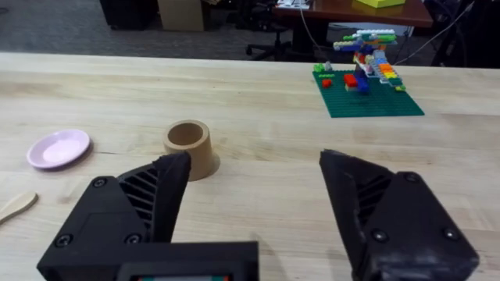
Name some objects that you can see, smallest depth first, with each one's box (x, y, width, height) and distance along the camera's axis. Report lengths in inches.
- wooden spoon: [0, 191, 38, 34], 13.4 in
- brown wooden cup: [163, 119, 50, 62], 15.0 in
- pink plate: [27, 130, 63, 39], 16.2 in
- colorful lego model: [333, 30, 72, 64], 19.8 in
- green lego baseplate: [312, 70, 112, 48], 20.2 in
- brown wooden desk: [273, 0, 160, 53], 53.5 in
- cardboard box: [158, 0, 52, 31], 103.4 in

